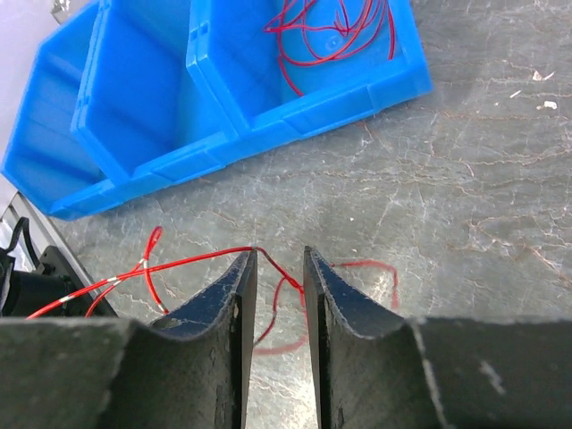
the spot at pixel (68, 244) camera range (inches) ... 19.2
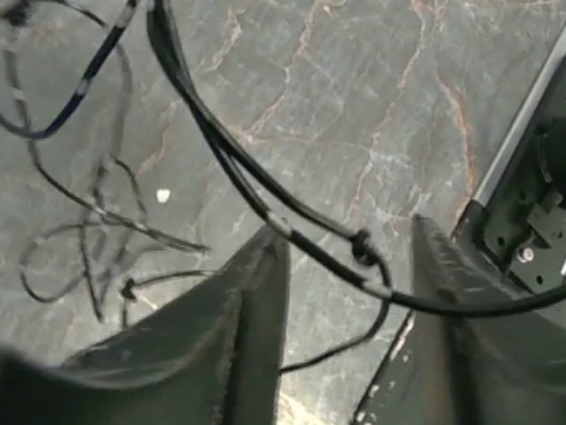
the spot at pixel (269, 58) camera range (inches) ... 14.4
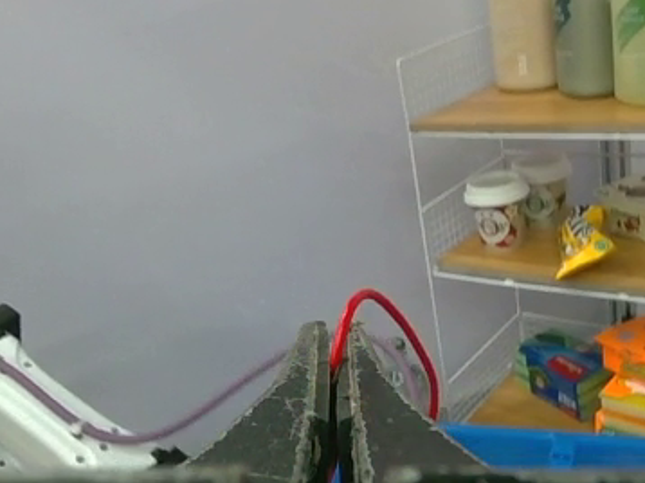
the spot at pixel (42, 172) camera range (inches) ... 30.0
